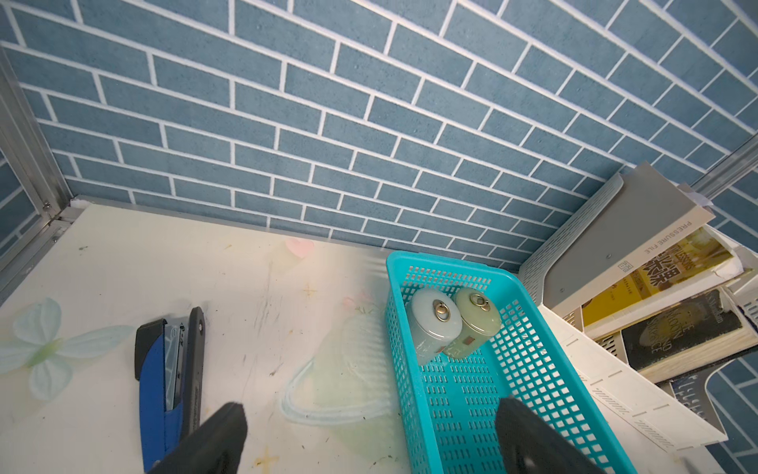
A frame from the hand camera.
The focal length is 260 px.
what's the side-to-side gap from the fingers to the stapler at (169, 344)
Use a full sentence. The side-to-side move that centers the gripper on the stapler at (169, 344) is 227mm left.
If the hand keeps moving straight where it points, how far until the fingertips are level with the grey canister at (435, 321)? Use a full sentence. Projected onto the approach axis, the distance from the fingertips to the grey canister at (435, 321) comes to 218mm.
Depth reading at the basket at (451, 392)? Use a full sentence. In camera coordinates, the basket has a depth of 403mm.
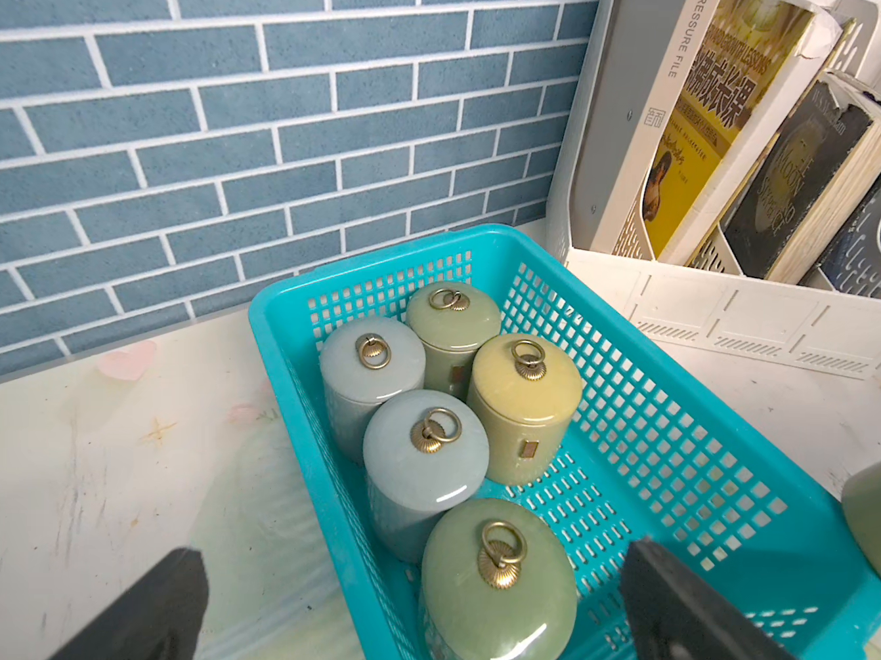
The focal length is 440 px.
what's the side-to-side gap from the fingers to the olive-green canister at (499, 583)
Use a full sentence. The side-to-side move that centers the gripper on the olive-green canister at (499, 583) is 43mm right.
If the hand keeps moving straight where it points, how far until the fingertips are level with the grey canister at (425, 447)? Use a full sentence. Projected onto the approach axis, the distance from the fingertips to the grey canister at (425, 447) comes to 140mm.
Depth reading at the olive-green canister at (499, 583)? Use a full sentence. In camera coordinates, the olive-green canister at (499, 583) has a depth of 218mm.
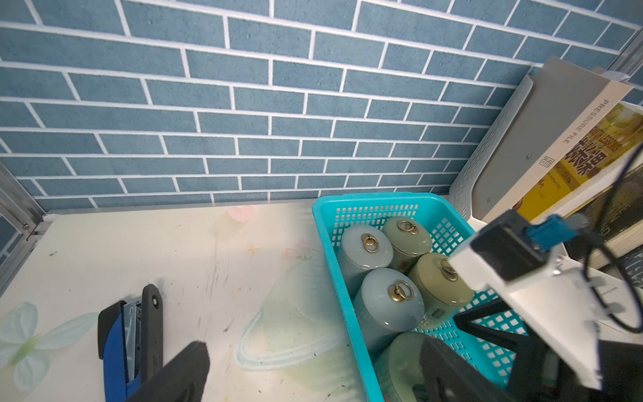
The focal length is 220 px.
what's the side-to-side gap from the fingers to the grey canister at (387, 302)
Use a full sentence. The side-to-side move that centers the gripper on the grey canister at (387, 302) is 88mm right.
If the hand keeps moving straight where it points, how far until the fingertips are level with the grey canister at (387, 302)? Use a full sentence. Projected onto the approach axis, the distance from the fingertips to the grey canister at (387, 302) comes to 136mm.
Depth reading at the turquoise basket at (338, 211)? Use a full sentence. In camera coordinates, the turquoise basket has a depth of 385mm.
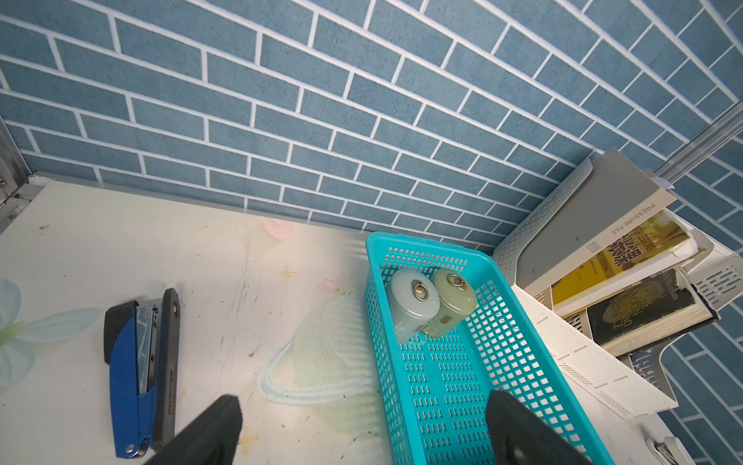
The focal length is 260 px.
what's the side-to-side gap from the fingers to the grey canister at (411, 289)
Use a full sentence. The side-to-side move that centers the gripper on the grey canister at (411, 289) is 68mm right.
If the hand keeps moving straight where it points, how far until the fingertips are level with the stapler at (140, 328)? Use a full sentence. Projected onto the approach axis, the distance from the fingertips to the stapler at (140, 328) comes to 153mm.
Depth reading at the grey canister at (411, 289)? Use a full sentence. In camera coordinates, the grey canister at (411, 289) has a depth of 365mm.
